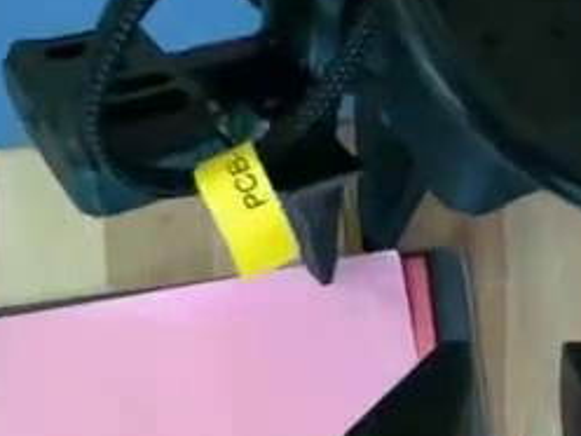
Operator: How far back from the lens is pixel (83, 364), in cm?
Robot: 30.7 cm
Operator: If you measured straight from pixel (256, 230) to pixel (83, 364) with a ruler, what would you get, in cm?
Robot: 16.6 cm
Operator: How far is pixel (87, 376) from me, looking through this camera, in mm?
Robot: 306 mm
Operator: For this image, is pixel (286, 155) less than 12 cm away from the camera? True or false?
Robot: False
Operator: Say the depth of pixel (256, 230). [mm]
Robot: 166 mm
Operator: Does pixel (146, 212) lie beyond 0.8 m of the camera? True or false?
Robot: False
